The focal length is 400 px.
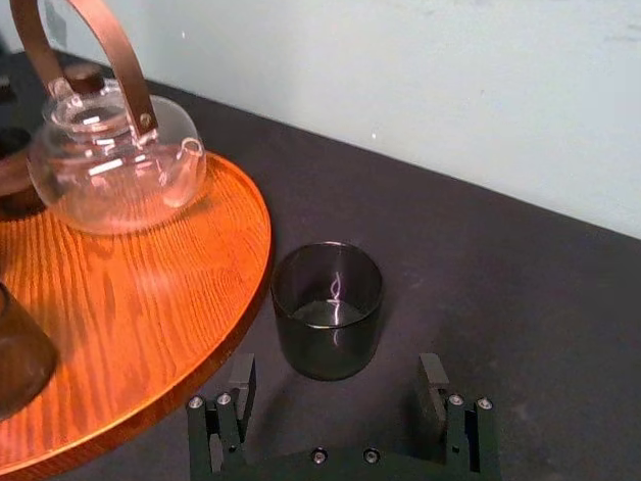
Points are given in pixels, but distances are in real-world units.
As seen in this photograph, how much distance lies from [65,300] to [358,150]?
0.311 meters

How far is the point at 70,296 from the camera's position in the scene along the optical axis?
30.3 cm

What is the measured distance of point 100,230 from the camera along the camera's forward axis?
0.332 metres

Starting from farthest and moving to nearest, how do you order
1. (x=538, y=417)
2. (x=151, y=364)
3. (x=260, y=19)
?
(x=260, y=19), (x=151, y=364), (x=538, y=417)

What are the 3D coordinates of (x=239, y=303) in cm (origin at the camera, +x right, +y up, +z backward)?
(-5.9, -4.6, -29.3)

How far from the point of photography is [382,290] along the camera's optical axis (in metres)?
0.227

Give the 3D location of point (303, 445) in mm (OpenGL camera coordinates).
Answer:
(-9, -114, -222)

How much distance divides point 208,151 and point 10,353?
291 mm

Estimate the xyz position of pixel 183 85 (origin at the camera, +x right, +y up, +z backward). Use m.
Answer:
(-0.199, 0.225, -0.584)

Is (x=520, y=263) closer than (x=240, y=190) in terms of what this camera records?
Yes

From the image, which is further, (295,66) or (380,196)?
(295,66)

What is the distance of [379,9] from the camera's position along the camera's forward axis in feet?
1.159

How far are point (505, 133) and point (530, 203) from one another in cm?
7.0

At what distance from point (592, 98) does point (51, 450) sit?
411mm

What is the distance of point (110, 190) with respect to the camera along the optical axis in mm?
314

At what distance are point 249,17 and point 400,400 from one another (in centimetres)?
41.8

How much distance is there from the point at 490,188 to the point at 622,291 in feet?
0.472

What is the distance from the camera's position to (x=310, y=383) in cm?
24.9

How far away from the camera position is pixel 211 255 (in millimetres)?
331

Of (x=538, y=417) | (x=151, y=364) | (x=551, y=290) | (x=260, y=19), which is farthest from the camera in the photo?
(x=260, y=19)

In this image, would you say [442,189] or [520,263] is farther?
[442,189]

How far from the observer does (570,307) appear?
0.282 metres

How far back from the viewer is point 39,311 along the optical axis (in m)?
0.293
